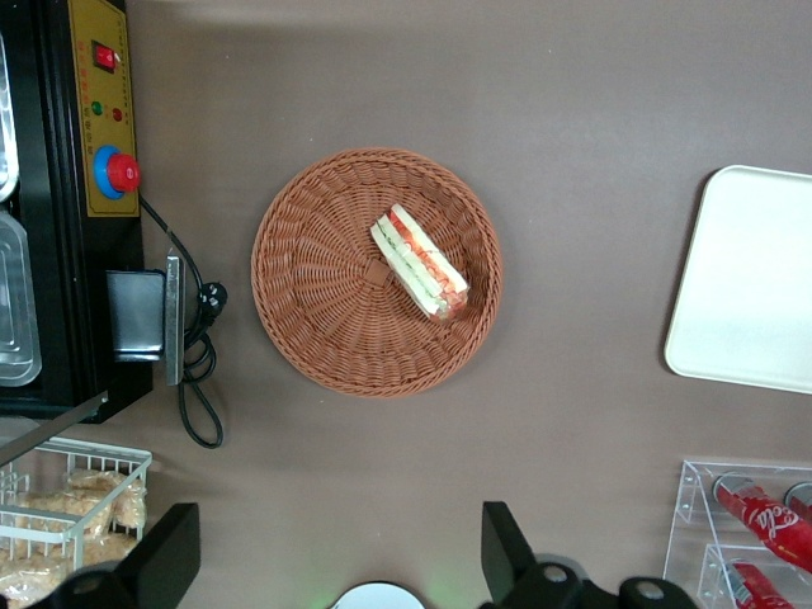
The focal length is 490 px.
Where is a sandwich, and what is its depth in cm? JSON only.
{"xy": [420, 263], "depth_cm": 53.0}
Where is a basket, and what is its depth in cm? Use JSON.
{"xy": [305, 292], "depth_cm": 61.4}
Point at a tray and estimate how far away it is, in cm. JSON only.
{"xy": [749, 292], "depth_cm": 61.5}
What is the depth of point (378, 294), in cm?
61.5
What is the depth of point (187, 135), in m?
0.604
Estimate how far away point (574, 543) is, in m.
0.686
